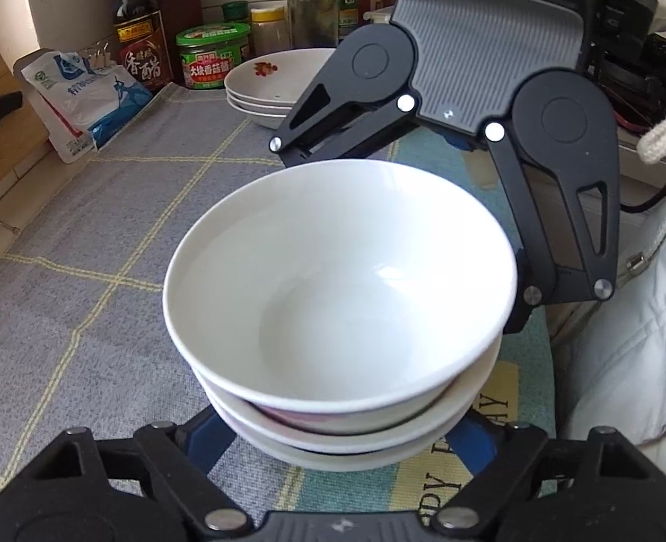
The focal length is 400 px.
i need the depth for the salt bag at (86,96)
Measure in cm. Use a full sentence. From the lens, the salt bag at (86,96) is about 36 centimeters away.
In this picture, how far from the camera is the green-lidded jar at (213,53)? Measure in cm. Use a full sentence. The green-lidded jar at (213,53) lies at roughly 44 centimeters from the camera.
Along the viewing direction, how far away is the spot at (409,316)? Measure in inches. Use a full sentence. The spot at (409,316) is at a depth of 5 inches.
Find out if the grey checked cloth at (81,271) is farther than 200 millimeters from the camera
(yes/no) Yes
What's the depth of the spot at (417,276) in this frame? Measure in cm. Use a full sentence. The distance between the lens and the spot at (417,276) is 14 centimeters.
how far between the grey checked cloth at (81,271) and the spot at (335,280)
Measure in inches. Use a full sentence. The real-world distance between the grey checked cloth at (81,271) and the spot at (335,280) is approximately 8 inches.
